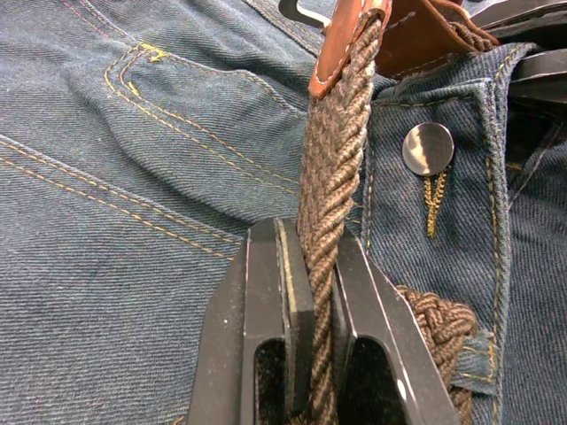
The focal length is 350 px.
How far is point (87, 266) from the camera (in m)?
0.104
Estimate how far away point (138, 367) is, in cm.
9.1
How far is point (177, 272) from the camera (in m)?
0.105
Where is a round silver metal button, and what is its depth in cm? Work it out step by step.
Pixel: (428, 148)
Opposite edges: (428, 122), (428, 175)
Size in the image = 175 - 122 = 53 px
Physical size ≈ 1.6 cm
Distance from the camera = focal length · physical size / size in the image = 350 · 1.6 / 53 = 10.6 cm
